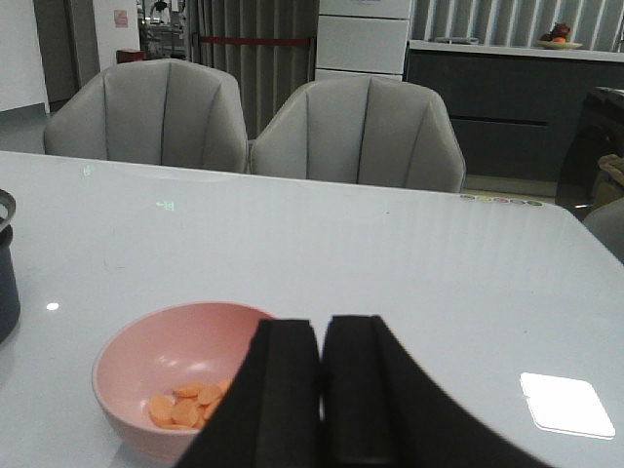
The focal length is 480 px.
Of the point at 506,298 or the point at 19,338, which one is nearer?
the point at 19,338

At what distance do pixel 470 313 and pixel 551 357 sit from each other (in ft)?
0.278

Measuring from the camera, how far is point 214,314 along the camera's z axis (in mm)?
389

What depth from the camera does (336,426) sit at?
8.1 cm

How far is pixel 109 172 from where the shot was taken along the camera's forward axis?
88.9 centimetres

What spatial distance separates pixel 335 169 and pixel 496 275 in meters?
0.634

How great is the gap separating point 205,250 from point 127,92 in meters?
0.763

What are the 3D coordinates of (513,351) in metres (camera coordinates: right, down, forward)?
(0.188, 0.118, 0.445)

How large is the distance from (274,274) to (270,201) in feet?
0.825

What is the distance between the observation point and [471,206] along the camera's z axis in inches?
31.95

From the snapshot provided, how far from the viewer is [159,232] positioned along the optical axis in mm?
650

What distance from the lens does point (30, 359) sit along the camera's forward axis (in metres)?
0.397

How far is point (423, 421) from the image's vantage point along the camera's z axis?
75 millimetres

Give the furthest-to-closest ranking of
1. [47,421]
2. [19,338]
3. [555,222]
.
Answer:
[555,222], [19,338], [47,421]

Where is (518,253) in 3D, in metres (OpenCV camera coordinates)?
(0.280, 0.041, 0.648)

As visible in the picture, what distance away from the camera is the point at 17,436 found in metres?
0.325

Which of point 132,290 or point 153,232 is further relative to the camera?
point 153,232

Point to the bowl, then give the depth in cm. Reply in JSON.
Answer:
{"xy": [155, 352], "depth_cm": 36.1}
